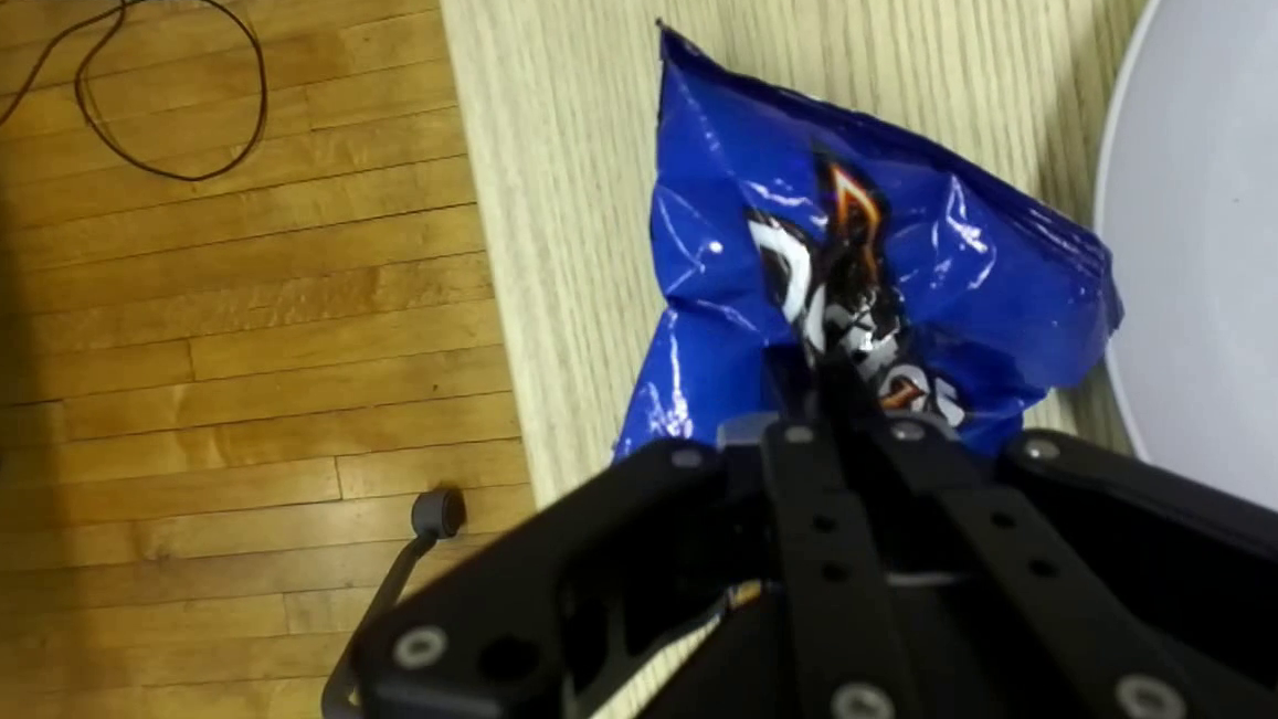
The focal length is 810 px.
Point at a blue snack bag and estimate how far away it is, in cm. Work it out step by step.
Location: (847, 245)
Edge pixels: (653, 245), (1118, 298)
Size in pixels = sqrt((1118 - 653)^2 + (298 - 245)^2) = 468 px
True size ≈ 9.2 cm
Depth = focal length * true size / size in pixels = 810 * 9.2 / 468 = 15.9 cm
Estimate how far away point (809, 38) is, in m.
0.214
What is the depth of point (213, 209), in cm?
100.5
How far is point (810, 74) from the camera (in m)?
0.215
